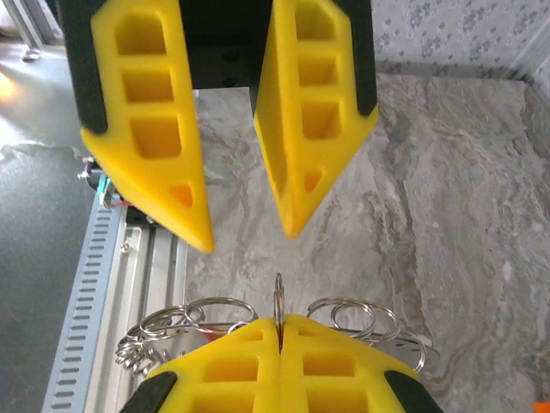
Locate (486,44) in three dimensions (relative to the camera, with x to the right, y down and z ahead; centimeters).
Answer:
(45.9, -35.4, 72.4)

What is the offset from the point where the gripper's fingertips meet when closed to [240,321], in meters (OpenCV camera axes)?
(-0.043, 0.099, 0.301)

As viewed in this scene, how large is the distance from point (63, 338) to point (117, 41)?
398 millimetres

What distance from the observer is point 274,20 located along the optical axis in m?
0.086

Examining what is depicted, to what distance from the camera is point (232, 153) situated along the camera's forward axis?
534 mm

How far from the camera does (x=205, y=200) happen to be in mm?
81

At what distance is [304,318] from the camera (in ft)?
0.293

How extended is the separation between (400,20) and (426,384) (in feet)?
2.107

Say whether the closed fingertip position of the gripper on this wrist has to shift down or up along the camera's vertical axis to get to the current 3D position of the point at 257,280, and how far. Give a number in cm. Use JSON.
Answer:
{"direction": "down", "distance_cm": 5.8}

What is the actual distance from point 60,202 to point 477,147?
2.252 feet

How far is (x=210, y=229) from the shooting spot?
0.082m

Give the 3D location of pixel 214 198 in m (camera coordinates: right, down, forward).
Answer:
(-0.089, -0.012, 0.486)

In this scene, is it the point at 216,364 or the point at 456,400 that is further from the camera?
the point at 456,400

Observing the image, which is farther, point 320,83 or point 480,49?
point 480,49

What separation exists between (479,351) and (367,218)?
0.216 metres

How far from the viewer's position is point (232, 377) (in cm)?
7.3

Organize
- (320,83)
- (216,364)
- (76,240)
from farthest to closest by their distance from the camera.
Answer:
(76,240) > (320,83) > (216,364)

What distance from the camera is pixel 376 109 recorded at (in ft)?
0.297

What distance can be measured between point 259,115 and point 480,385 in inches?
17.13

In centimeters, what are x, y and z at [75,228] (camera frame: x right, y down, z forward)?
(-26.5, 2.8, 43.9)

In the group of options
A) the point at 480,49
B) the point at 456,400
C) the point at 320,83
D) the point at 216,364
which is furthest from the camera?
the point at 480,49

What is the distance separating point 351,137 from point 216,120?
51.3 cm

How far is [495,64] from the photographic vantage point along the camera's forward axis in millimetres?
770

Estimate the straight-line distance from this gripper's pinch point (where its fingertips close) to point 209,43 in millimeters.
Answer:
103

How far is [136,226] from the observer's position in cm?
44.8

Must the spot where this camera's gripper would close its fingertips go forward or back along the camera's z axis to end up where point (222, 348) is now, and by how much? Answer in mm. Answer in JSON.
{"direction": "back", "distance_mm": 20}
